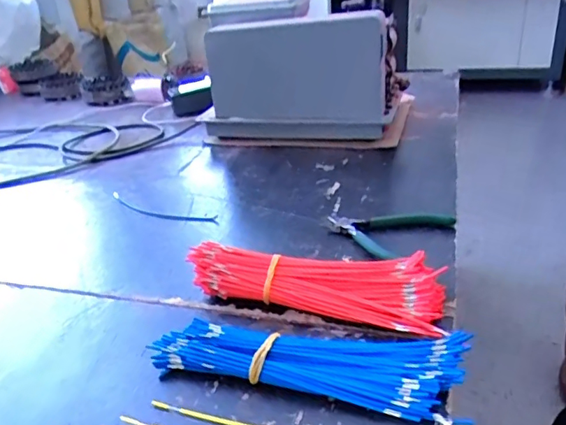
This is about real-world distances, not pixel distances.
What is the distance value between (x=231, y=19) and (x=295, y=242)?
520 mm

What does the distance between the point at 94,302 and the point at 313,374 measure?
26.3cm

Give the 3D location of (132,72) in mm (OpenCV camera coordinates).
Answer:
(-609, -567, 2132)

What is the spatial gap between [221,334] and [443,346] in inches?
7.37

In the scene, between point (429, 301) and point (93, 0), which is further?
point (93, 0)

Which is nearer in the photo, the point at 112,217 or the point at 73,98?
the point at 112,217

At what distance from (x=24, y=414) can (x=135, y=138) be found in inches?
25.89

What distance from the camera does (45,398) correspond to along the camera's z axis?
44.6 cm

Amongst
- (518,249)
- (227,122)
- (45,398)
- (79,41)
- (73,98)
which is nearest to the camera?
(45,398)

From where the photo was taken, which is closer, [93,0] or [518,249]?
[518,249]

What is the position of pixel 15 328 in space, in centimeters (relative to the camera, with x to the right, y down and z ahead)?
(-26.8, 11.6, 52.7)

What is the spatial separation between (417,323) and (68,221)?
50.3 cm

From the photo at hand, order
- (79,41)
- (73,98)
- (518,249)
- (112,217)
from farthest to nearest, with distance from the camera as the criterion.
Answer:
(79,41) → (518,249) → (73,98) → (112,217)

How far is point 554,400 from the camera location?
3.514 ft

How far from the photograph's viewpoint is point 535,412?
40.29 inches

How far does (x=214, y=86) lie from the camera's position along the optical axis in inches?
36.73

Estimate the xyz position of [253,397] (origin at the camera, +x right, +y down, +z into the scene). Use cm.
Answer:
(-2.4, 14.9, 42.6)

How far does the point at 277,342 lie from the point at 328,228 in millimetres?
221

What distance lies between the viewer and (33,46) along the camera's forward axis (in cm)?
166.7

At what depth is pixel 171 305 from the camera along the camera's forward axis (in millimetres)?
539

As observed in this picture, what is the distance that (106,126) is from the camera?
1.063 meters

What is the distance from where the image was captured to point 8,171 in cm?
93.8

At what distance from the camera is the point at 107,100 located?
1.273 meters
